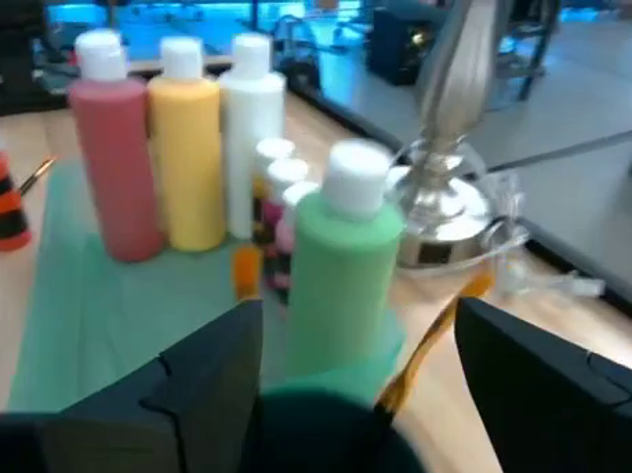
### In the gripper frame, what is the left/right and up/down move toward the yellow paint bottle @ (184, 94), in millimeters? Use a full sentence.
The in-plane displacement from the gripper axis to the yellow paint bottle @ (184, 94) amounts to 107 millimeters to the left and 44 millimeters up.

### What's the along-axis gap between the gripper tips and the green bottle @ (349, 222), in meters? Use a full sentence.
Measured along the approach axis, the fingertips are short of the green bottle @ (349, 222) by 0.085 meters.

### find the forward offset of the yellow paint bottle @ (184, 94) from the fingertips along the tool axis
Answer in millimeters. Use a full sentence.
Depth-wise, along the approach, the yellow paint bottle @ (184, 94) lies in front of the fingers by 219 millimeters.

